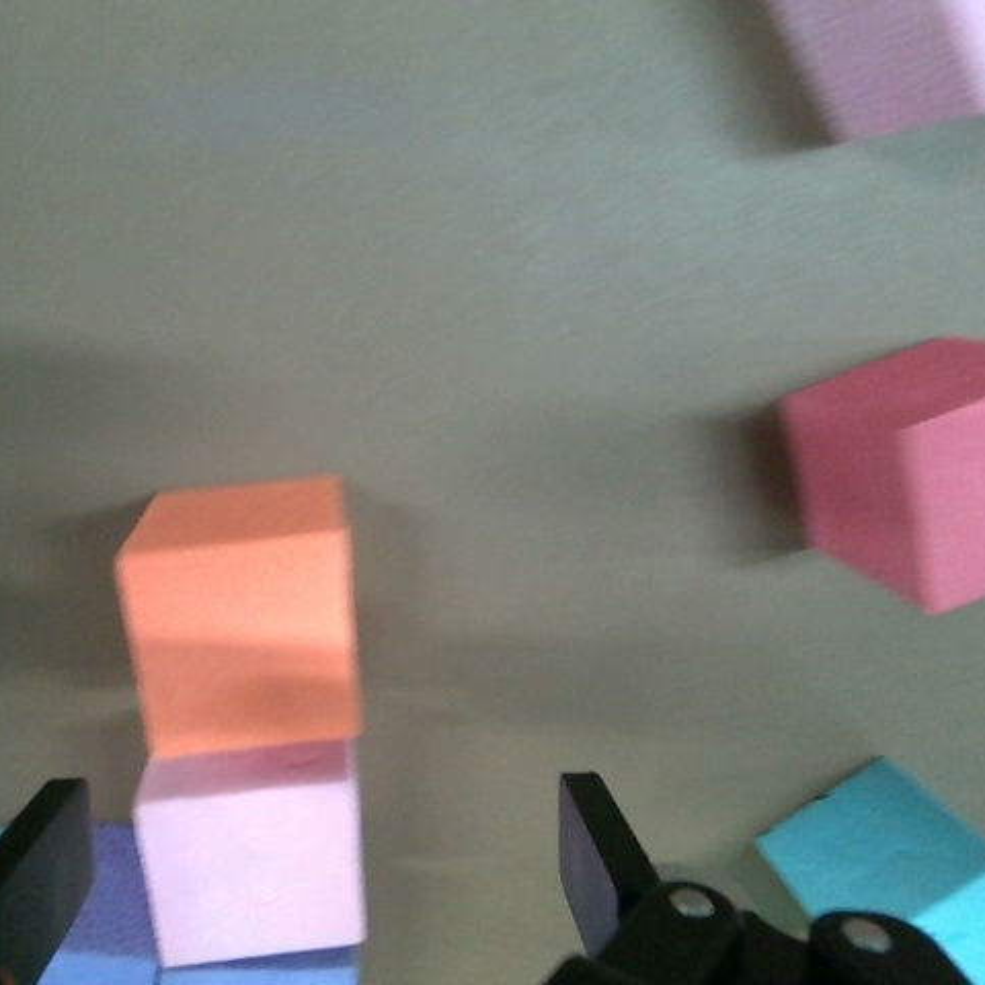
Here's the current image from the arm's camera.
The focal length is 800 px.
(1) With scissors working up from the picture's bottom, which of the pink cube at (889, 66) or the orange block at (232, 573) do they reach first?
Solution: the orange block
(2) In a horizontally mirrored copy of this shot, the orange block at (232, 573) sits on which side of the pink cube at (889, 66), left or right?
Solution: right
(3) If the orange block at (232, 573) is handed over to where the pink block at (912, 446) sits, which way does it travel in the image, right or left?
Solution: right
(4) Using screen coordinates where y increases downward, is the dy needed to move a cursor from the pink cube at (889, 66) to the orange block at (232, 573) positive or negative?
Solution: positive
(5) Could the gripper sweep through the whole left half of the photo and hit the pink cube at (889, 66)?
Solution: no
